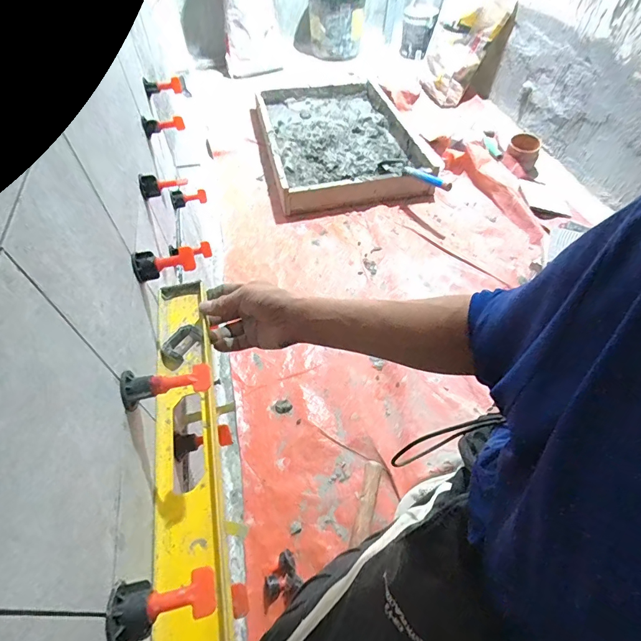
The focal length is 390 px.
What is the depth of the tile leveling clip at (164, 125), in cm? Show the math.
Endpoints: (143, 129), (183, 119)
True span ~ 6.4 cm
Span in the image = sqrt((183 - 143)**2 + (129 - 119)**2) = 41 px
Distance from the camera = focal length * true span / span in the image = 390 * 6.4 / 41 = 60.9 cm
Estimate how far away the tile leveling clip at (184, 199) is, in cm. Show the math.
Endpoints: (170, 201), (206, 194)
True span ~ 6.6 cm
Span in the image = sqrt((206 - 170)**2 + (201 - 194)**2) = 37 px
Distance from the camera = focal length * true span / span in the image = 390 * 6.6 / 37 = 69.6 cm
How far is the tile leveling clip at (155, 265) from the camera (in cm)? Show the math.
Endpoints: (133, 269), (195, 256)
True span ~ 6.8 cm
Span in the image = sqrt((195 - 133)**2 + (269 - 256)**2) = 63 px
Distance from the camera = focal length * true span / span in the image = 390 * 6.8 / 63 = 42.1 cm
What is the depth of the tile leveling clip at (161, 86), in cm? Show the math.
Endpoints: (144, 88), (184, 82)
True span ~ 7.1 cm
Span in the image = sqrt((184 - 144)**2 + (88 - 82)**2) = 40 px
Distance from the camera = focal length * true span / span in the image = 390 * 7.1 / 40 = 69.2 cm
